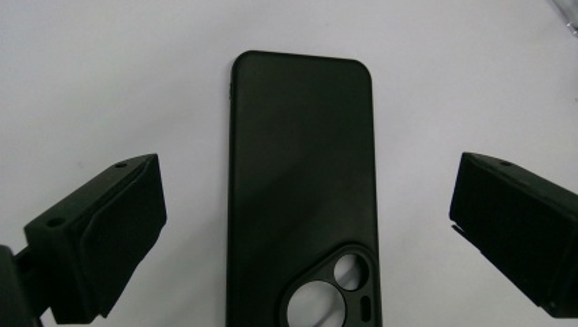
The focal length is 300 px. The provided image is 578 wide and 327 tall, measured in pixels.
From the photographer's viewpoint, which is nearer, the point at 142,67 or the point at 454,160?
the point at 142,67

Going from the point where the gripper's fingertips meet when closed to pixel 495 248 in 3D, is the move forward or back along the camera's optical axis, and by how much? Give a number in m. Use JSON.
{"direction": "back", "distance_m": 0.037}

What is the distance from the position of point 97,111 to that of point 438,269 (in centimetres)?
20.3

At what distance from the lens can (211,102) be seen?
15.7cm

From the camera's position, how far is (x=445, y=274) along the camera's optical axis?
17.1 cm

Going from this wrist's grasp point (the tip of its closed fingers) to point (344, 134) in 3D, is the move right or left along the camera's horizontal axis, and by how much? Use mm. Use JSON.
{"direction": "right", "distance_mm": 20}

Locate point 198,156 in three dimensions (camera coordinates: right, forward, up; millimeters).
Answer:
(-47, 153, 4)

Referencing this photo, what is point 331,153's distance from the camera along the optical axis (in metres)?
0.157

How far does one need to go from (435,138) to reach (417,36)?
6.7 cm

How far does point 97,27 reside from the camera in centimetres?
15.1

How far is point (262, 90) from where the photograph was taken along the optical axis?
6.05 inches

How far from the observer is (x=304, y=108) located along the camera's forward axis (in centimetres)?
15.7

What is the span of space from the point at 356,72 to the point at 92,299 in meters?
0.153

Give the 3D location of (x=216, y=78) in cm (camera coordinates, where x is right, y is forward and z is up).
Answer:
(-3.9, 16.0, 4.6)

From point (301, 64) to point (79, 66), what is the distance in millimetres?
113

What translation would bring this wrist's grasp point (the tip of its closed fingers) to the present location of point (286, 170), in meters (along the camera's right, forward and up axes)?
(-0.011, 0.039, -0.002)

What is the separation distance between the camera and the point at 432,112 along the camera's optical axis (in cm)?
18.3

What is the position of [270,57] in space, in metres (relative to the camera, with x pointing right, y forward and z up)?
(-0.010, 0.157, 0.056)

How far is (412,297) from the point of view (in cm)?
16.5

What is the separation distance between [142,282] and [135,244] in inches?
3.25

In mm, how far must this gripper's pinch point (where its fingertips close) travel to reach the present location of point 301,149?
43

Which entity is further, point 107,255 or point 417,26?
point 417,26

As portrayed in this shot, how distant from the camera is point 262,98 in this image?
153mm

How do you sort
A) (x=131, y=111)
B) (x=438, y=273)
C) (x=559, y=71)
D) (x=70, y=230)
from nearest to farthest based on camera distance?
(x=70, y=230) → (x=131, y=111) → (x=438, y=273) → (x=559, y=71)

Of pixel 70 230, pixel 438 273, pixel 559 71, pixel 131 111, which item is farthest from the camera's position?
pixel 559 71

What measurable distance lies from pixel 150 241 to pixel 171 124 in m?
0.087

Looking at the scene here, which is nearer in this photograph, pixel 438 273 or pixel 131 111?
pixel 131 111
